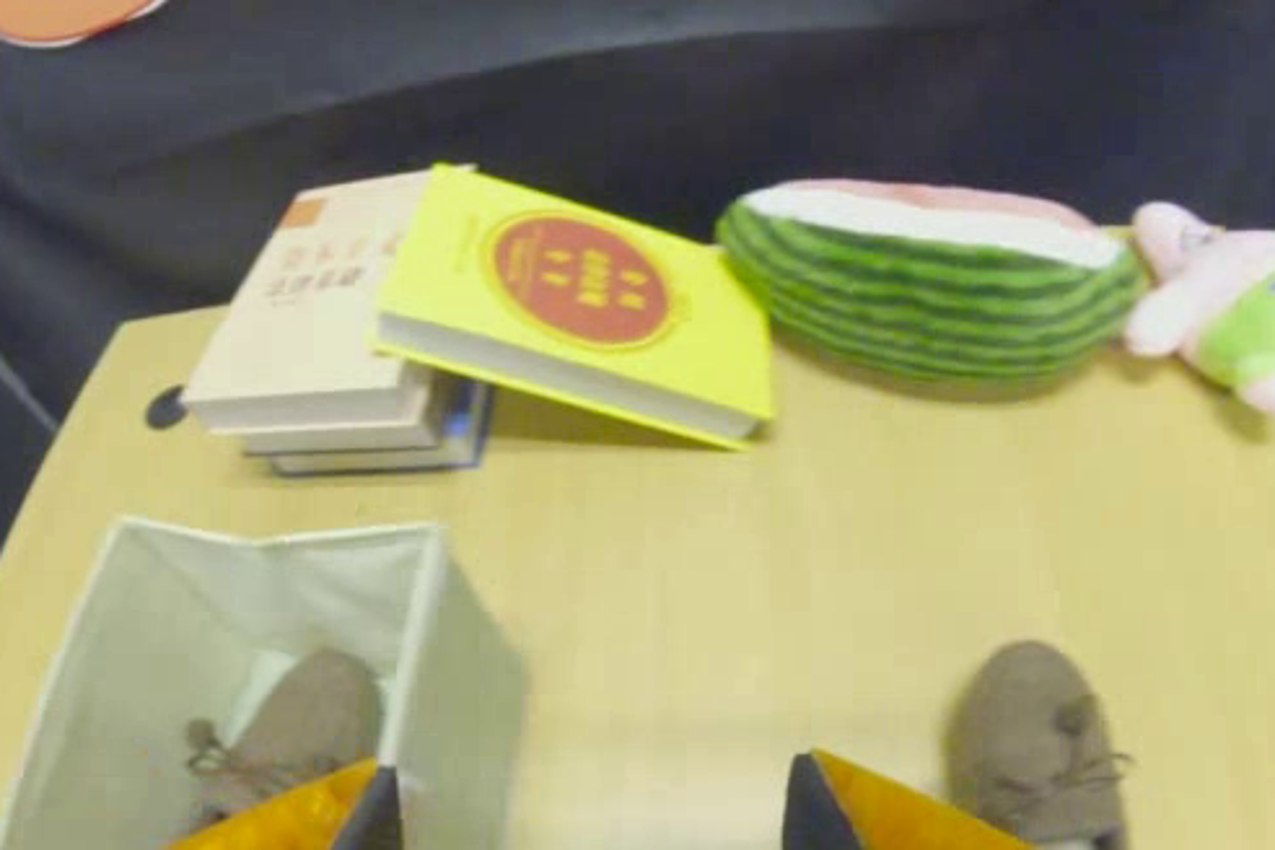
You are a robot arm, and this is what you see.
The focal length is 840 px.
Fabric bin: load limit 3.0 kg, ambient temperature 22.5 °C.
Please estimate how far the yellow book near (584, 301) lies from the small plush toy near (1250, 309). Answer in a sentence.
Measured point to point, the yellow book near (584, 301) and the small plush toy near (1250, 309) are 48.6 centimeters apart.

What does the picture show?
A gripper's view of a wooden table with a stack of books, a watermelon plush, a pink and green soft toy, a brown shoe, and a fabric bin holding another brown shoe.

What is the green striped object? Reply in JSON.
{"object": "watermelon plush toy"}

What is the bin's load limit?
3.0 kg

